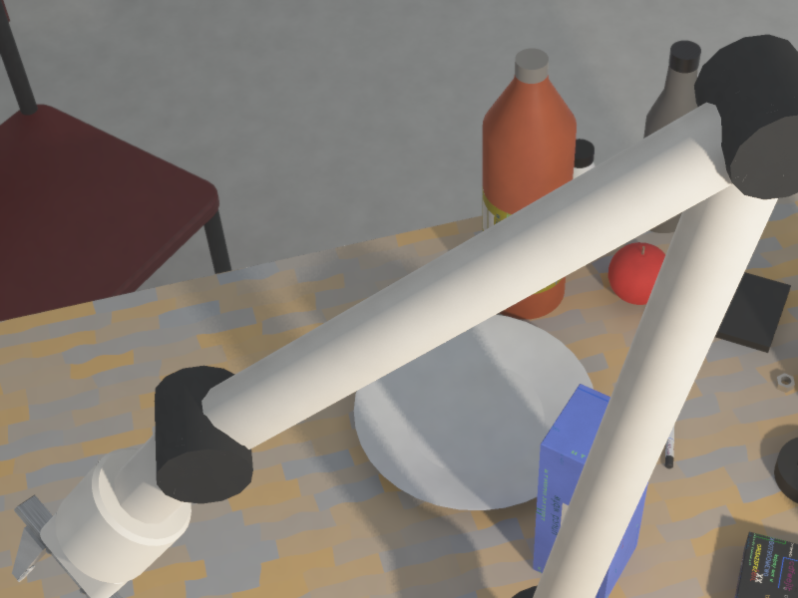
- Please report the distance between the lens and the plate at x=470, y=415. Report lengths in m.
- 1.29 m
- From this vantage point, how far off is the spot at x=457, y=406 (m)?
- 1.29 m
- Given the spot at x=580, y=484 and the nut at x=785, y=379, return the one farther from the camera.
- the nut at x=785, y=379
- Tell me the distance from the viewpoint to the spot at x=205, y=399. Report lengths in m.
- 0.74 m
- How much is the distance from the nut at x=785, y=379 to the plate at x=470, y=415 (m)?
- 0.32 m
